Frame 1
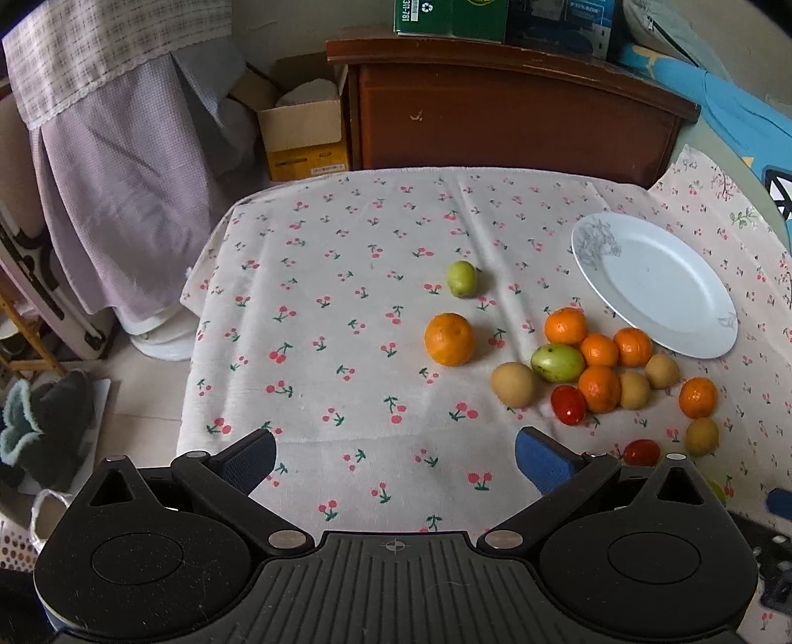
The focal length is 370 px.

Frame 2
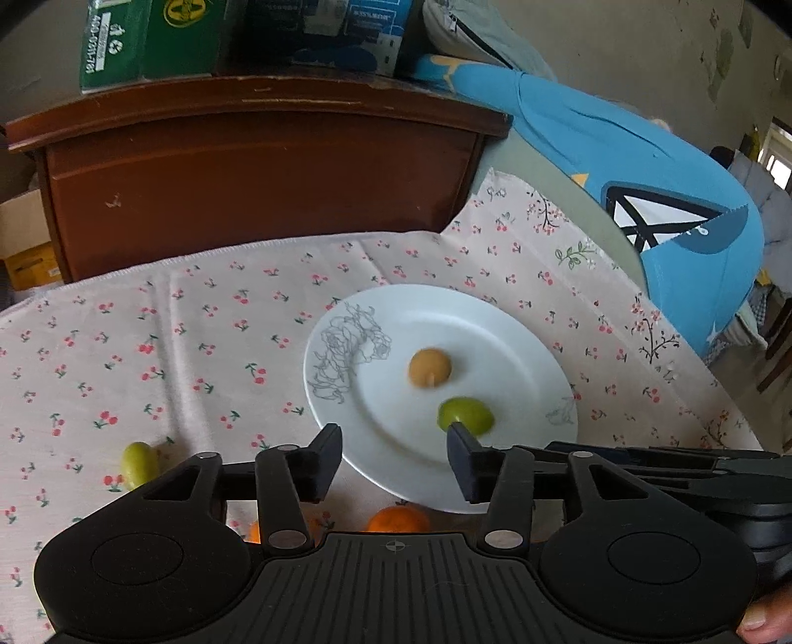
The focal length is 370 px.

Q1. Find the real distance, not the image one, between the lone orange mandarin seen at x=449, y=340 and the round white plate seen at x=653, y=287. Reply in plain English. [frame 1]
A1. That's roughly 0.24 metres.

